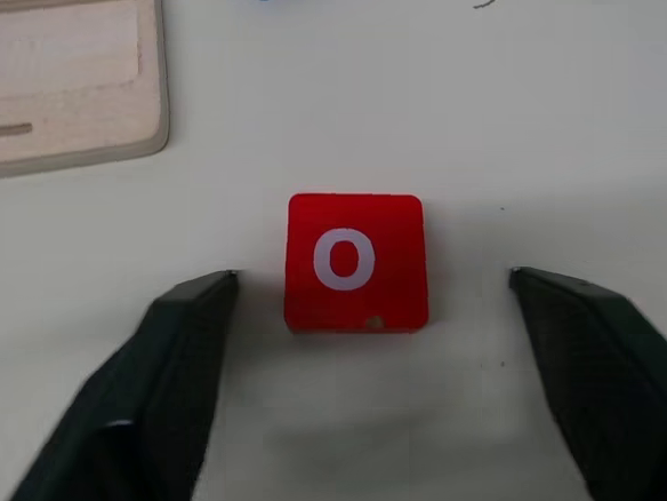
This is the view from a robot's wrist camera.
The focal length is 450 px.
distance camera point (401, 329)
It's about 10.3 cm away.
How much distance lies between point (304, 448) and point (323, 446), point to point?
Somewhere around 0.4 cm.
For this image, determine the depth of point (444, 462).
Close to 10.2 cm.
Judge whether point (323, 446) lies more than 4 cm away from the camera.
yes
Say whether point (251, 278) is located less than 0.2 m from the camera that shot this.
yes
